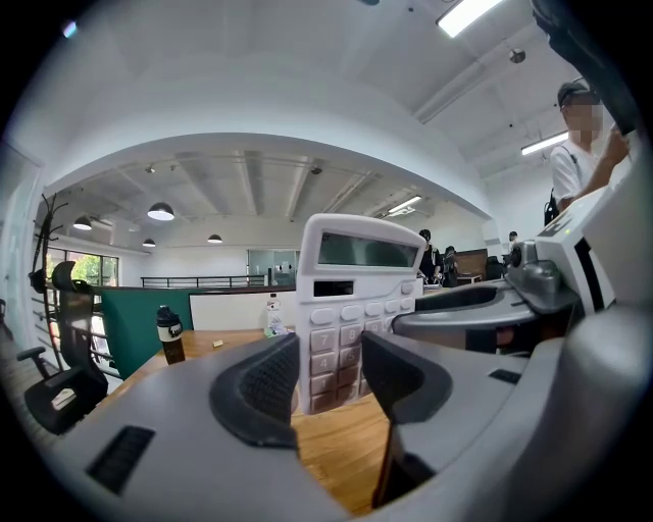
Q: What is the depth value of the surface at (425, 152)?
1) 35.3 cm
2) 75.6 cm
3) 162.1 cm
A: 3
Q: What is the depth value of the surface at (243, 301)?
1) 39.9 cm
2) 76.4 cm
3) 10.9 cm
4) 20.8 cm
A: 2
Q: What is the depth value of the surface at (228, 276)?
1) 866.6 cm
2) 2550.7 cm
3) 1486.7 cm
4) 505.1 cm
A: 4
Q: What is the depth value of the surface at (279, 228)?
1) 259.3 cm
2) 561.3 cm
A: 2
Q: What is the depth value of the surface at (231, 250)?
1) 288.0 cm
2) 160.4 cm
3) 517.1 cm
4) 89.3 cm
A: 3
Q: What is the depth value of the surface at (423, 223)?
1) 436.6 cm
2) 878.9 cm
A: 1
